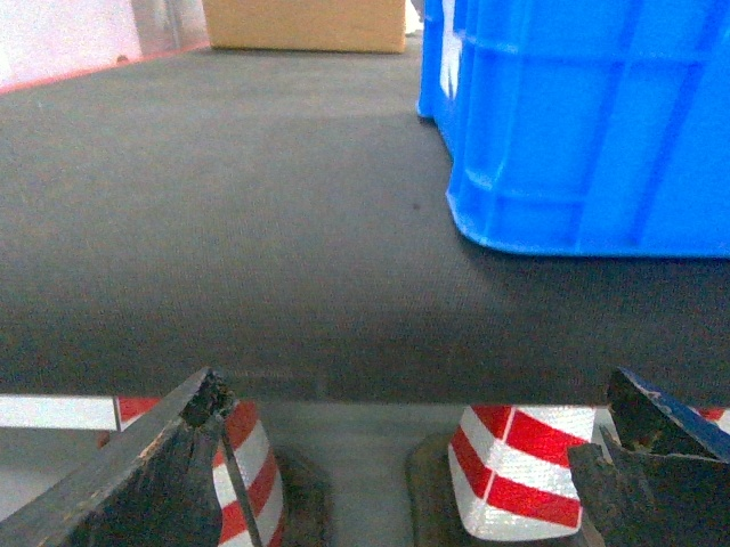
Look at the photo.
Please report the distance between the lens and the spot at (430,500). It's about 0.869 m away.
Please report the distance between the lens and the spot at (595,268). It's about 0.229 m away.
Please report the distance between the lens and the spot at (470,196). It's about 0.228 m away.
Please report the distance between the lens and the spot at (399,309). It's about 0.211 m away.
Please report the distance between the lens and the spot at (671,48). It's about 0.168 m away.
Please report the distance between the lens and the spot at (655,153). It's about 0.191 m away.
